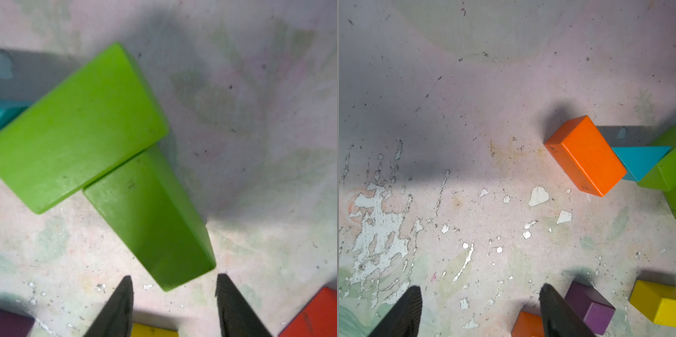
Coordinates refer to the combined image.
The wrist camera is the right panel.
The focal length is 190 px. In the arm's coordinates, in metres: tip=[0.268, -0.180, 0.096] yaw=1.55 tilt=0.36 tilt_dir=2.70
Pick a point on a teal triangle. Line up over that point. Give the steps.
Teal triangle: pixel (641, 163)
Spot straight below the gripper: (468, 220)
Offset right in the picture ≈ 0.143 m
Offset up in the picture ≈ 0.050 m
Picture right, in the arm's axes = (cos(yaw), sin(yaw)) = (cos(1.55), sin(1.55)) = (0.021, 1.000)
Picture up, in the arm's axes = (-sin(yaw), cos(yaw)) = (-1.000, 0.021)
Move = offset right * picture right + offset up * picture up = 0.143 * (0.021, 1.000) + 0.050 * (-1.000, 0.021) = (-0.047, 0.144) m
New position = tip + move = (0.268, -0.180) + (-0.047, 0.144) = (0.221, -0.036) m
Distance to move = sqrt((-0.047)^2 + 0.144^2) = 0.151 m
Lined up already (within 0.02 m)? 0.151 >= 0.02, so no
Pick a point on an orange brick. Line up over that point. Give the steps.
Orange brick: pixel (585, 155)
Spot straight below the gripper: (468, 220)
Offset right in the picture ≈ 0.091 m
Offset up in the picture ≈ 0.057 m
Picture right, in the arm's axes = (cos(yaw), sin(yaw)) = (cos(1.55), sin(1.55)) = (0.021, 1.000)
Picture up, in the arm's axes = (-sin(yaw), cos(yaw)) = (-1.000, 0.021)
Move = offset right * picture right + offset up * picture up = 0.091 * (0.021, 1.000) + 0.057 * (-1.000, 0.021) = (-0.055, 0.092) m
New position = tip + move = (0.268, -0.180) + (-0.055, 0.092) = (0.213, -0.088) m
Distance to move = sqrt((-0.055)^2 + 0.092^2) = 0.107 m
Lined up already (within 0.02 m)? 0.107 >= 0.02, so no
